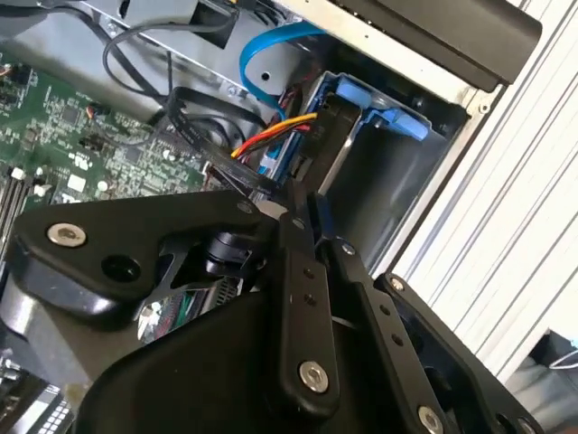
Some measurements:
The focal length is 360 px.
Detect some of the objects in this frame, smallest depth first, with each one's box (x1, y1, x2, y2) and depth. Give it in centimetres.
- red yellow power cable: [231, 113, 318, 158]; 16.8 cm
- black cable: [91, 116, 161, 147]; 30.0 cm
- black cable: [188, 116, 233, 151]; 30.2 cm
- green motherboard: [0, 52, 206, 260]; 30.3 cm
- black cable: [182, 89, 266, 128]; 30.4 cm
- black cable: [146, 108, 165, 127]; 31.0 cm

